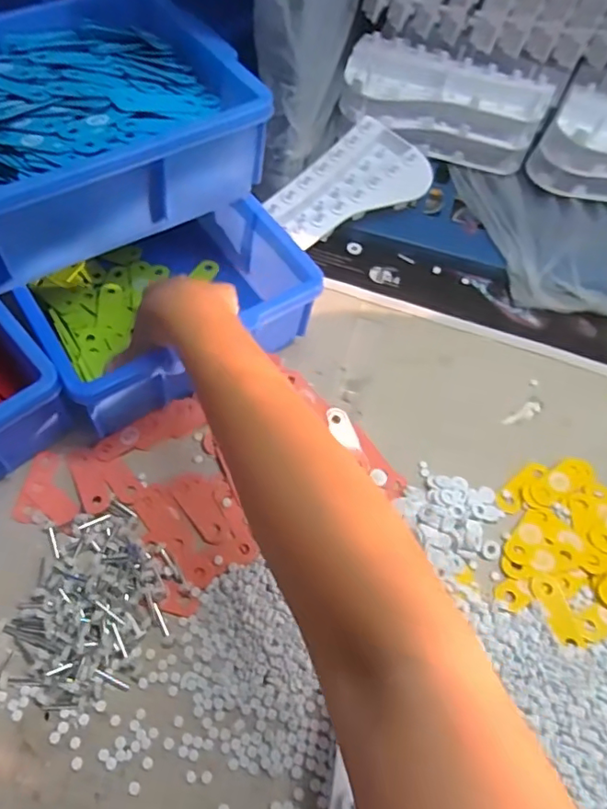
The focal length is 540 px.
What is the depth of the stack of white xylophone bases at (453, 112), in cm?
64.9
